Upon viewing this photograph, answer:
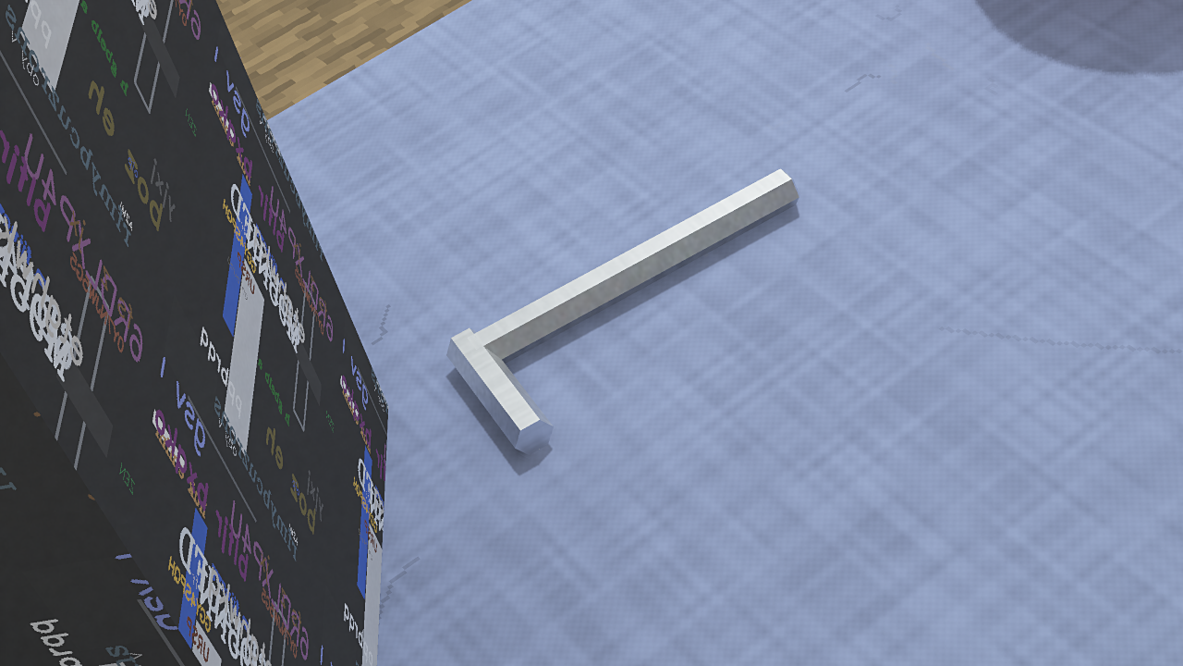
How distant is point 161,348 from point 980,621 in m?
0.119

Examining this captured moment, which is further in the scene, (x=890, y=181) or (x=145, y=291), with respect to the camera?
(x=890, y=181)

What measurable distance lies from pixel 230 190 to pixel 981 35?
0.534 ft

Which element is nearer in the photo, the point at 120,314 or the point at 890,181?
the point at 120,314

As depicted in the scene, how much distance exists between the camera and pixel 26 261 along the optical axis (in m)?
0.160

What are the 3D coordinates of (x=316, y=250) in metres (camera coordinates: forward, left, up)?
(0.263, 0.041, 0.012)

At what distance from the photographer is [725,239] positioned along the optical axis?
0.988 ft

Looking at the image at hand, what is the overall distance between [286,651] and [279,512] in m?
0.018

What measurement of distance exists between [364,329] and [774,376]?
0.074 metres

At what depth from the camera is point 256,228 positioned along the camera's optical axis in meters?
0.234

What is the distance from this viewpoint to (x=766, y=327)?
288mm

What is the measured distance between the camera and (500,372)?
28.5cm

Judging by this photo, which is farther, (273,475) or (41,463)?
(273,475)

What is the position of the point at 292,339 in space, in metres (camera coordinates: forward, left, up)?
(0.242, 0.041, -0.001)

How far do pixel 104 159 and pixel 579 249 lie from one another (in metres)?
0.136

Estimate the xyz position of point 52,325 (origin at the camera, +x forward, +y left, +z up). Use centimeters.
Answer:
(16.3, 5.0, 0.1)

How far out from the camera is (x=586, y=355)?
0.292 meters

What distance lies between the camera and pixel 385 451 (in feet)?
0.933

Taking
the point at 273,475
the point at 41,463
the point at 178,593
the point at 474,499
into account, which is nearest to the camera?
the point at 41,463

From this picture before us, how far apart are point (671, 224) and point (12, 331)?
0.170m

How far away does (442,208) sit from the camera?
1.067ft

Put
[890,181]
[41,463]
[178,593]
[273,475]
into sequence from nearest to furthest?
[41,463] < [178,593] < [273,475] < [890,181]

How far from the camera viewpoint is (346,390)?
0.872ft
